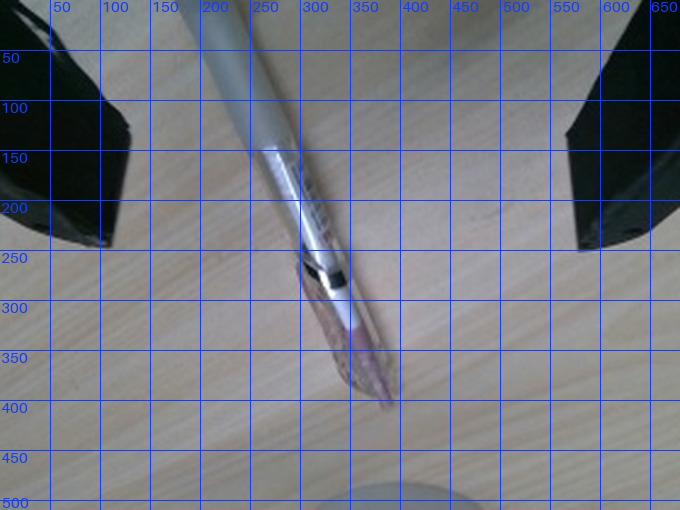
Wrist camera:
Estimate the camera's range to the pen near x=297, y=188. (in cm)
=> 13.1 centimeters
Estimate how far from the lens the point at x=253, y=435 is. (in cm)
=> 19.9 centimeters
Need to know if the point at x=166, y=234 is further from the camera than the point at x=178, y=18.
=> yes
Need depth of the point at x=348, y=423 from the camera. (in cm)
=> 19.2 centimeters
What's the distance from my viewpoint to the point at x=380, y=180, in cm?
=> 13.7 centimeters
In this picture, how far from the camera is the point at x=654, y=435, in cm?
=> 18.1 centimeters
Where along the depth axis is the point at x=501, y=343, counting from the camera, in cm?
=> 16.3 centimeters
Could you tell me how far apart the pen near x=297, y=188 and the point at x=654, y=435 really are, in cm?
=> 15.9 centimeters
